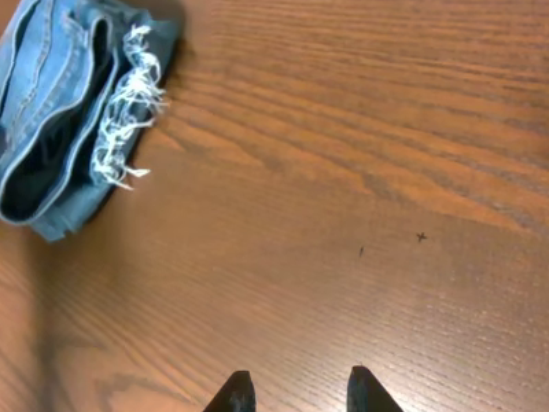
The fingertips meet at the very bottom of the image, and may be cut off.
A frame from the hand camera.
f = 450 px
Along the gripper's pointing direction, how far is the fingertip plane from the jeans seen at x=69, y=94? 30.2 cm
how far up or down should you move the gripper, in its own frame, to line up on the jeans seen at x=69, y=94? 3.1 cm up
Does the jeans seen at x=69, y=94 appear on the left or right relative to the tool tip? left
